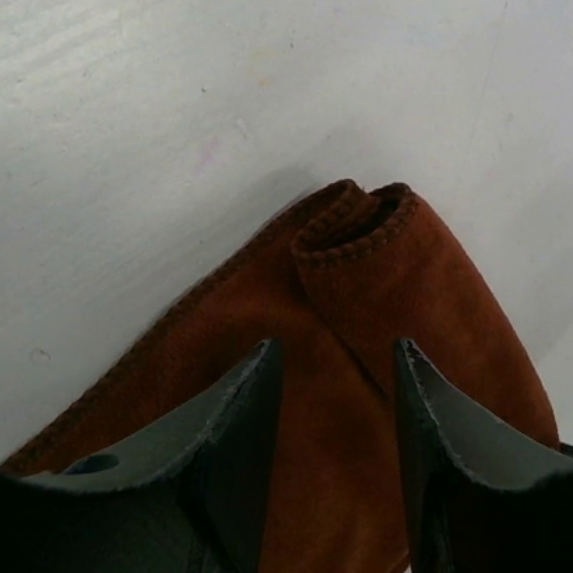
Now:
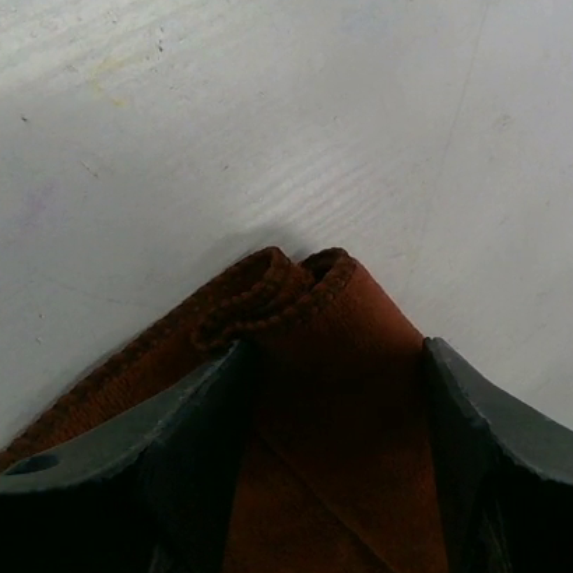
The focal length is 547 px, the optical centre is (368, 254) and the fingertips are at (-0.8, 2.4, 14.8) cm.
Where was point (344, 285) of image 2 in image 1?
[408, 222]
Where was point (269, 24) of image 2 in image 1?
[361, 32]
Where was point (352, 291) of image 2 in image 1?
[415, 225]
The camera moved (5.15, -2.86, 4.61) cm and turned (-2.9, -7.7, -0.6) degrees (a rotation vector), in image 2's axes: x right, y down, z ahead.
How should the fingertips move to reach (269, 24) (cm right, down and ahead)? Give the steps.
In image 1: (361, 32)
Lens distortion: small
With the camera's turn undone = (361, 32) rotated by (2.9, 7.7, 0.6) degrees = (438, -3)
Parallax in x = 438 - 269 = 169 px
Pixels from centre = 438 - 368 = 70 px
Depth = (focal length · move right - pixels from centre · move ahead) / parallax = (547 · 5.15 - 70 · 4.61) / 169 = (2817.05 - 322.7) / 169 = 2494.35 / 169 = 14.8 cm
Right of the camera = (x - centre x) · depth / focal length = (269 - 368) · 14.8 / 547 = -2.7 cm
Down from the camera = (y - centre y) · depth / focal length = (24 - 254) · 14.8 / 547 = -6.2 cm
Offset = (right, down, depth) - fingertips = (-2.7, -6.2, 14.8) - (-0.8, 2.4, 14.8) = (-1.9, -8.6, 0.0) cm
Between the fingers? no
